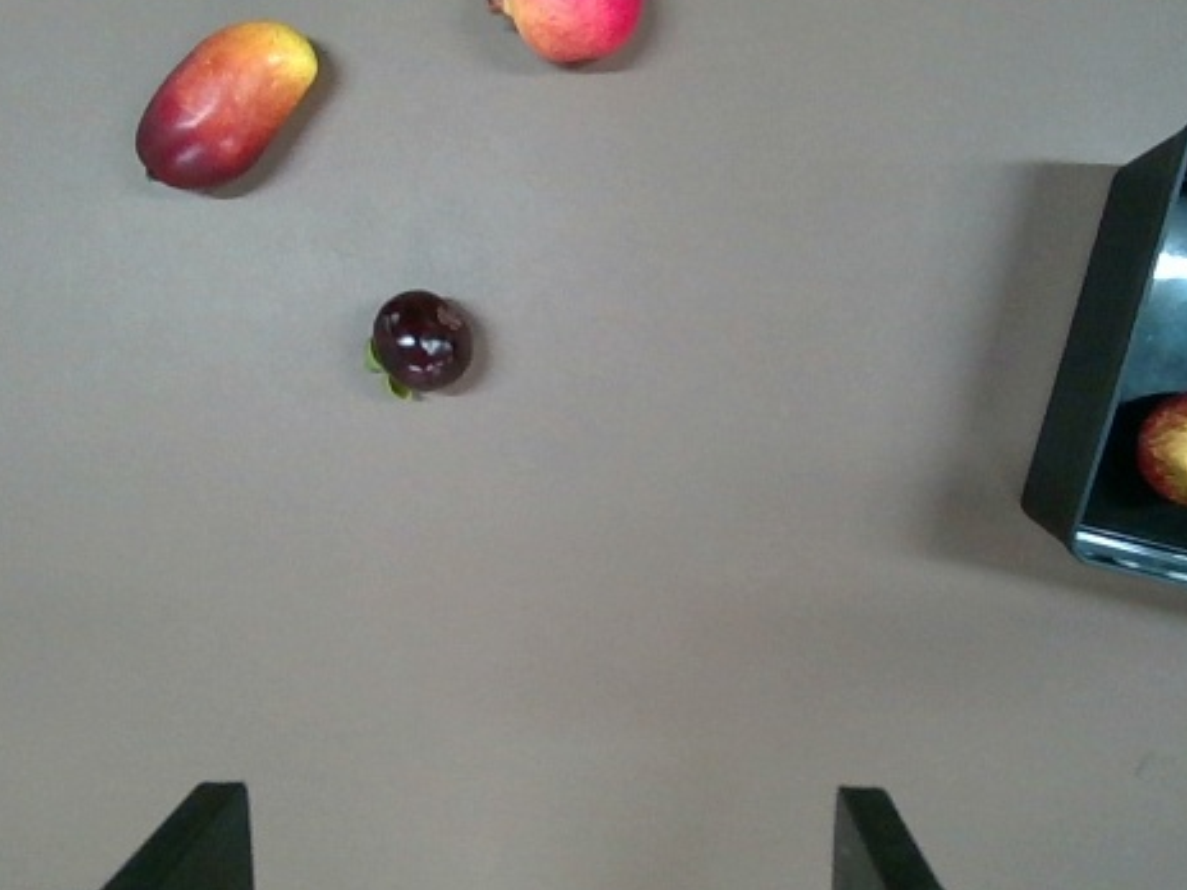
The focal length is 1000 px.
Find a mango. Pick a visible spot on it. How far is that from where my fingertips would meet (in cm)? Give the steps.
Where the fingertips would meet: at (542, 838), depth ~ 16.4 cm
Mango: at (213, 118), depth ~ 56.7 cm
Ahead = object depth - fingertip depth = 56.7 - 16.4 = 40.3 cm
Right of the fingertips ~ -21.4 cm
Down from the fingertips ~ -26.1 cm
Total distance = sqrt(ahead**2 + right**2 + down**2) = sqrt(40.3**2 + (-21.4)**2 + (-26.1)**2) = 52.6 cm
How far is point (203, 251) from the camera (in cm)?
62.9
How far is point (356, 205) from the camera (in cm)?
62.0
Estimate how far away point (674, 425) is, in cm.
62.6
